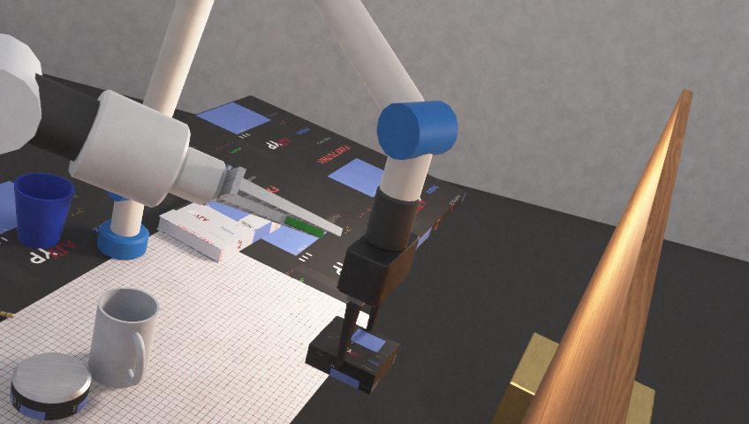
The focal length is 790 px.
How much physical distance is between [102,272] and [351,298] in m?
0.50

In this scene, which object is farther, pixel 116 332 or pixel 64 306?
pixel 64 306

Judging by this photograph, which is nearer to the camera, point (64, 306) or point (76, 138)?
point (76, 138)

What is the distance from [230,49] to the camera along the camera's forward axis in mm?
3995

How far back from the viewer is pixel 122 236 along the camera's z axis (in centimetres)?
119.5

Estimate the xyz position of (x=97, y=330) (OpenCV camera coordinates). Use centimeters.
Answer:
(-32.9, 14.1, 94.0)

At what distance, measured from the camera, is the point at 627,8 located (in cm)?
391.4

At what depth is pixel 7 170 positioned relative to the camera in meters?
3.12

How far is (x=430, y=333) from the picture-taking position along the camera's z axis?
297.5 cm

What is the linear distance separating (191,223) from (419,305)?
191.8 centimetres

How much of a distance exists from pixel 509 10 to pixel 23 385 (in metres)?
3.43

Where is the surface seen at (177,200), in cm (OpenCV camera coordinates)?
(-35.1, -2.1, 141.1)

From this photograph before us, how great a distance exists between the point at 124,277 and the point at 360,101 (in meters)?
3.05

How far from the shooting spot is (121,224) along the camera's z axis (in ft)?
3.89

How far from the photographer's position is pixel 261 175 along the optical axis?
159.4 cm

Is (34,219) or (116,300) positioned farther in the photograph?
(34,219)

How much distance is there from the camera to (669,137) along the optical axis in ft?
4.04
